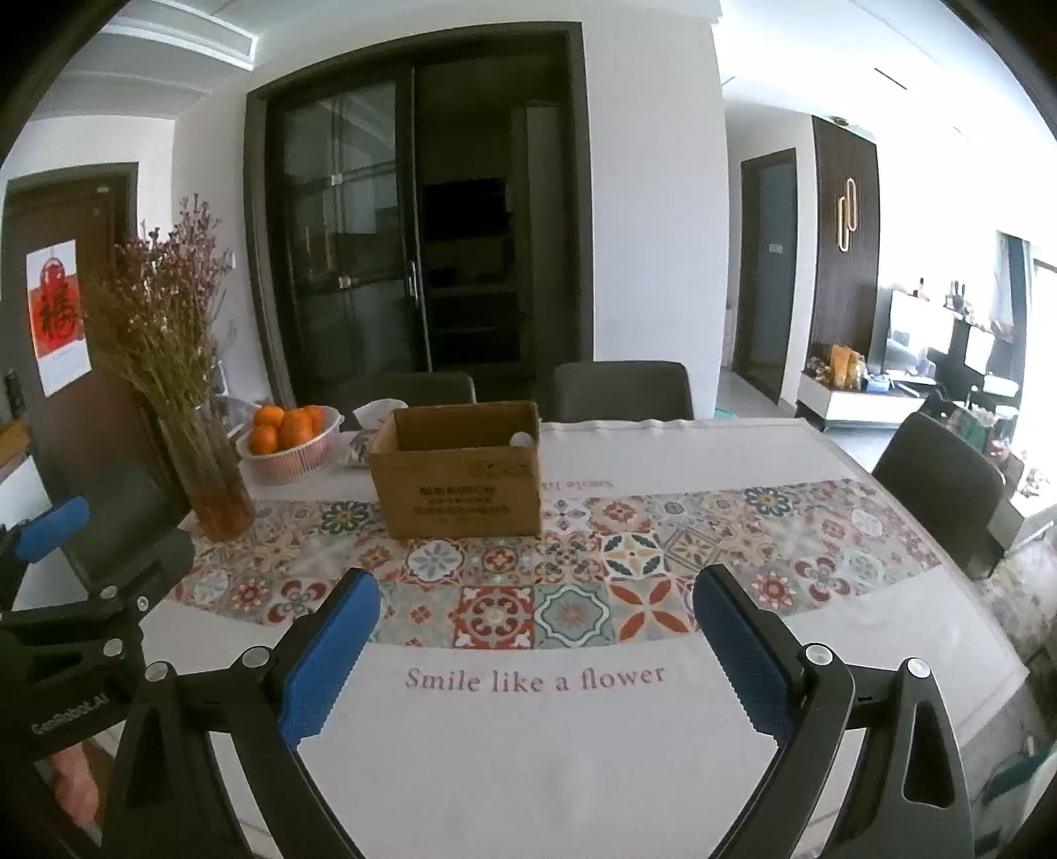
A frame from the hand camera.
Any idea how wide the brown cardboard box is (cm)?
23.3 cm.
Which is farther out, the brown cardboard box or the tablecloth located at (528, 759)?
The brown cardboard box.
